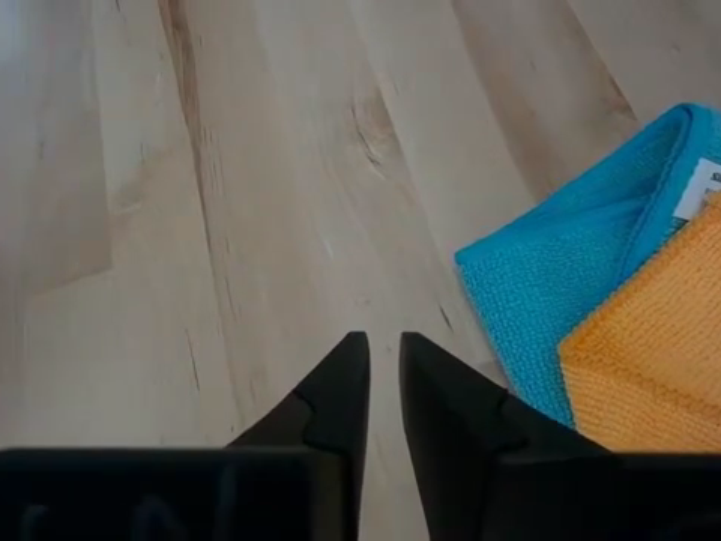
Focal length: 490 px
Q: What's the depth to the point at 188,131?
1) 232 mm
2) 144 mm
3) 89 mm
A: 1)
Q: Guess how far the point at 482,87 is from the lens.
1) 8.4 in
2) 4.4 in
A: 1)
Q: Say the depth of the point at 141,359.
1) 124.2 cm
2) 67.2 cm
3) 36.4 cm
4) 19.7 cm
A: 4)
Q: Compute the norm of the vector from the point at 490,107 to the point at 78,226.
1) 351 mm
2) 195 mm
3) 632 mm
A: 2)
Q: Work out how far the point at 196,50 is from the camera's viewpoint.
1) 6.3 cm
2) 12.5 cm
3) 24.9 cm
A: 3)
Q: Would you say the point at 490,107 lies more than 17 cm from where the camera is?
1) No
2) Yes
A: 2)
